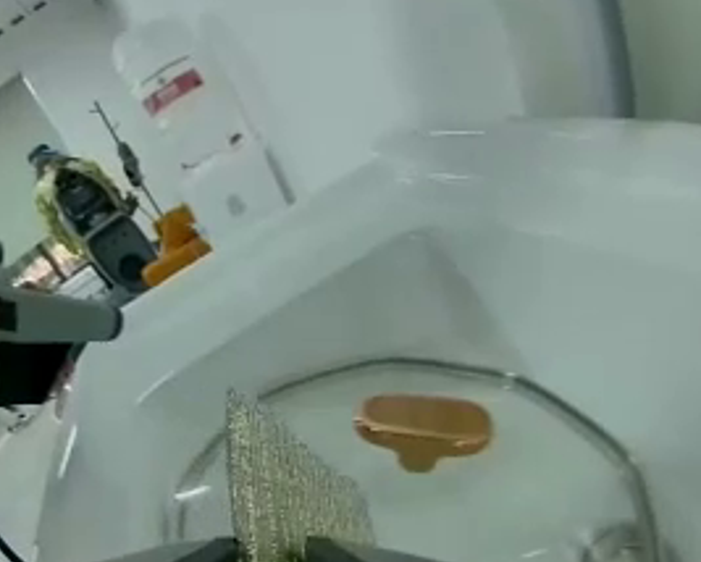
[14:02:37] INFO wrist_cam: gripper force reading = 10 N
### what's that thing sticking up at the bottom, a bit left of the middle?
a piece of shiny metallic mesh

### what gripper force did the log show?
10 N

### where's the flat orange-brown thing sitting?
in the white basin

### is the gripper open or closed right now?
it's closed on something it's holding.

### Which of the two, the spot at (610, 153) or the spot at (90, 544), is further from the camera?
spot at (610, 153)

